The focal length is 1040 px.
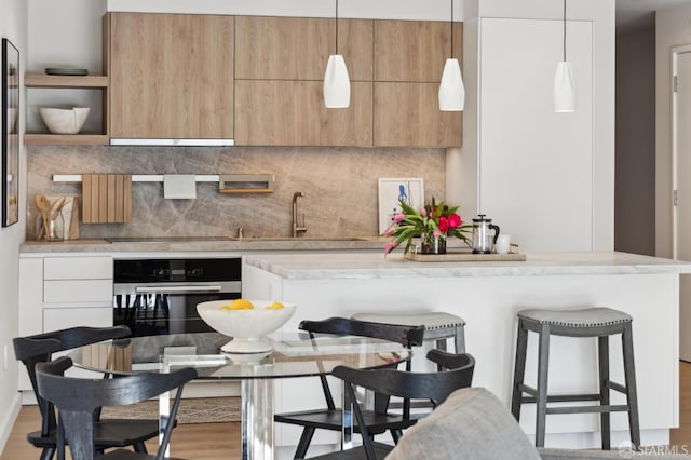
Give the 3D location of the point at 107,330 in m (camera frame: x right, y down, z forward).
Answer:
(-0.88, 0.37, 3.81)

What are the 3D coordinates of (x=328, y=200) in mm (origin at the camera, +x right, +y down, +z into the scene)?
(-114, -202, 7039)

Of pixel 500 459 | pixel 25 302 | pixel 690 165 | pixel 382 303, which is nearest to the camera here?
pixel 500 459

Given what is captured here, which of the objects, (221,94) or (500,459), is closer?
(500,459)

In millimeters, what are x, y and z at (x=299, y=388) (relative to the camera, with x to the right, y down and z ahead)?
(-203, 698, 4574)

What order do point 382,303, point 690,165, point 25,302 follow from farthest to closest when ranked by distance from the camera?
point 690,165, point 25,302, point 382,303

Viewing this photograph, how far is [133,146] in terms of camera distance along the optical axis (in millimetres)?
6590

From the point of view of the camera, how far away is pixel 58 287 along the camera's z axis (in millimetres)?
5996

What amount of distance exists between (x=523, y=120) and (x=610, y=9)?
0.97 metres

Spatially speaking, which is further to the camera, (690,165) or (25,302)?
(690,165)

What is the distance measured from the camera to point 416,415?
402 cm

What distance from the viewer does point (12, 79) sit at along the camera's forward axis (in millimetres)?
5398

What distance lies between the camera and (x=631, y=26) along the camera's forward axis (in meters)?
8.15

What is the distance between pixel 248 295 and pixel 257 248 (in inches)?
30.8

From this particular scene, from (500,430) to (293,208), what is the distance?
16.3 feet

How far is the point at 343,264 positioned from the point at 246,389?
127cm

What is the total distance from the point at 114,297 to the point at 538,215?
2699mm

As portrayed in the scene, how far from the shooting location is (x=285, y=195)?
6.98m

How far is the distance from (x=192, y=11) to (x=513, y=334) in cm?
299

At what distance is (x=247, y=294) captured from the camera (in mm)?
5496

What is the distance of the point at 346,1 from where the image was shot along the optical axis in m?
6.57

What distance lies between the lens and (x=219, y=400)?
5.94m
